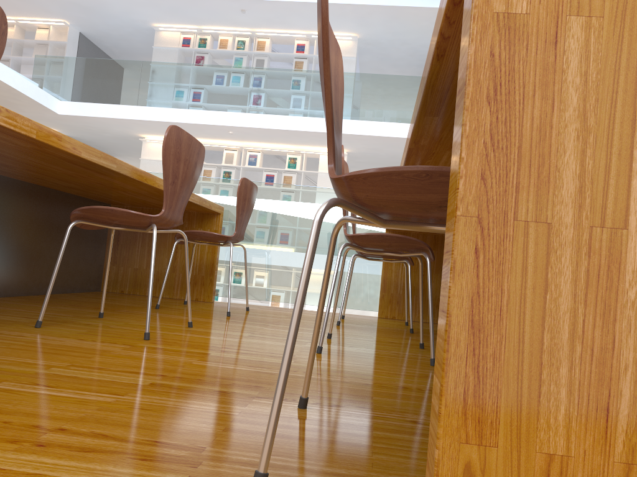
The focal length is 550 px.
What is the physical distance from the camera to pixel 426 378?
1.49 metres

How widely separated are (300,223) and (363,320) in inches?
30.9

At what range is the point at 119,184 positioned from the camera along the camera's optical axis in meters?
2.43

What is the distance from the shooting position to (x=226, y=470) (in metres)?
0.70

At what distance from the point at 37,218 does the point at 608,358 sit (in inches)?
114

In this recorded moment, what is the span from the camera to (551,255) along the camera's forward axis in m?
0.37

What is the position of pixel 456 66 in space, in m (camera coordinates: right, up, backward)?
(0.19, 0.23, -0.75)

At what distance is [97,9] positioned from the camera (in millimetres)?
9445

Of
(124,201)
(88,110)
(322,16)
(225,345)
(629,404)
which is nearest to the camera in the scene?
(629,404)

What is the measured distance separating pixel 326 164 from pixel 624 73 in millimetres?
9205

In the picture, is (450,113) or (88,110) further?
(88,110)

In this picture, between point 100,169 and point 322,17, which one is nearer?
point 322,17

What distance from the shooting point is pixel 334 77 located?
97 centimetres

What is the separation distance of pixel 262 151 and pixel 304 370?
8.54 metres

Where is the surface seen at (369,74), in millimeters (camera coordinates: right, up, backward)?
(783, 2500, -8414)

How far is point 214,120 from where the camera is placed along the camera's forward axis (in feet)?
27.9

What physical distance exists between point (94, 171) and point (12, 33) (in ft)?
33.5

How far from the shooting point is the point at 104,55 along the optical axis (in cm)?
1145

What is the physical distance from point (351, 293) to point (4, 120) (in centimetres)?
244

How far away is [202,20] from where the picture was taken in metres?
9.49

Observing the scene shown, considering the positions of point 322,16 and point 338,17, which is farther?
point 338,17

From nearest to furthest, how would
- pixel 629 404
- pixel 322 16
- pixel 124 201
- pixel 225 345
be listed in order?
pixel 629 404
pixel 322 16
pixel 225 345
pixel 124 201

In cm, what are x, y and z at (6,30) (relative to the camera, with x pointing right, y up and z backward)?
(-59, 39, -104)
